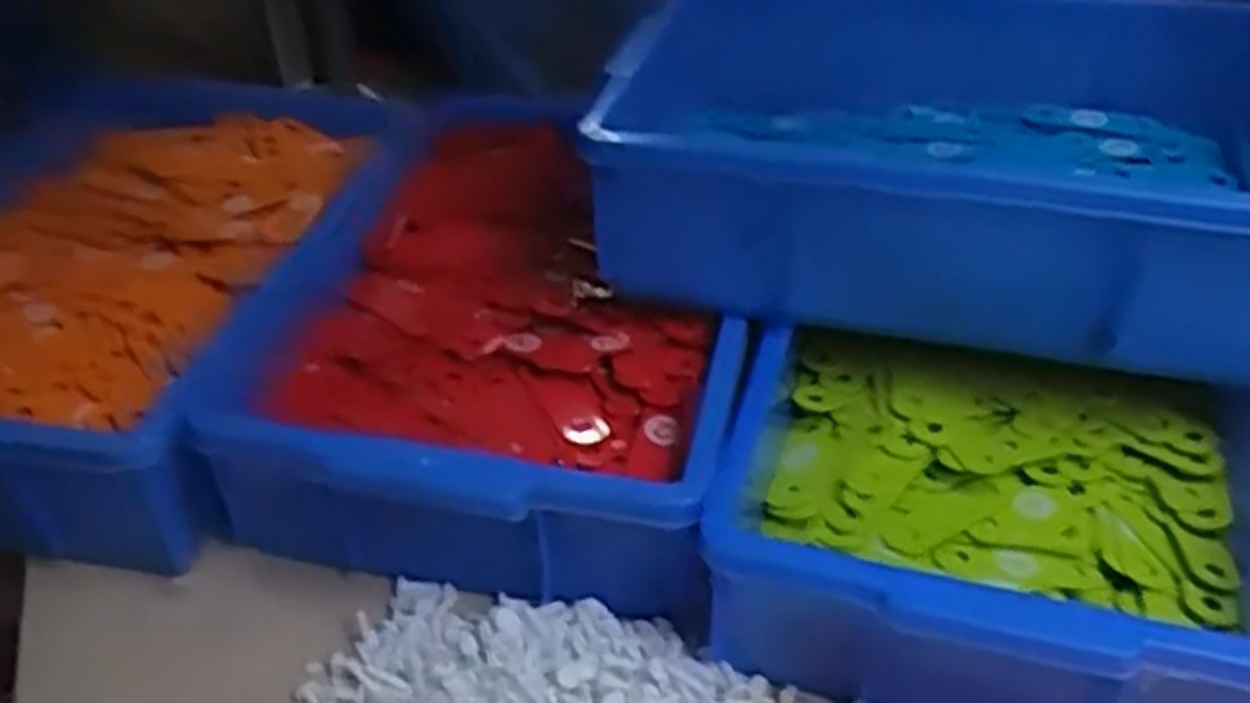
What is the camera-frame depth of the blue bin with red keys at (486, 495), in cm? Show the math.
Opposite edges: (238, 327), (726, 420)
Real size parallel to the image plane ≈ 27.8 cm
Size in pixels = √((726 - 238)² + (420 - 327)²) = 497 px
Focal length ≈ 1100 px
Depth = focal length · real size / size in pixels = 1100 · 27.8 / 497 = 61.5 cm
